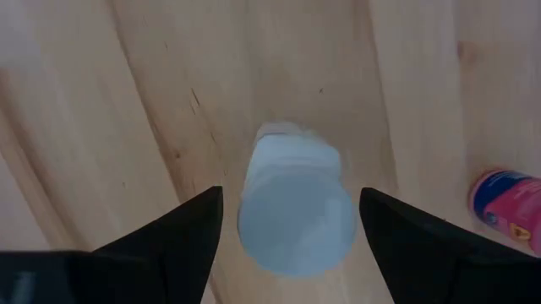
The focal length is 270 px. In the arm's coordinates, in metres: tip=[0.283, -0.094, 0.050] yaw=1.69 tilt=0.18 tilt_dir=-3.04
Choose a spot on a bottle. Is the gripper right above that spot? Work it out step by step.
Bottle: at (297, 214)
Where the gripper would land: (297, 202)
Gap right in the picture ~ -0.002 m
Gap up in the picture ~ 0.002 m
Picture right, in the arm's axes = (cos(yaw), sin(yaw)) = (cos(1.69), sin(1.69)) = (-0.119, 0.993)
Picture up, in the arm's axes = (-sin(yaw), cos(yaw)) = (-0.993, -0.119)
Move = gap right * picture right + gap up * picture up = -0.002 * (-0.119, 0.993) + 0.002 * (-0.993, -0.119) = (-0.002, -0.002) m
New position = tip + move = (0.283, -0.094) + (-0.002, -0.002) = (0.281, -0.096) m
Length of the move = sqrt((-0.002)**2 + (-0.002)**2) = 0.003 m
Lined up (within 0.02 m)? 0.003 < 0.02, so yes
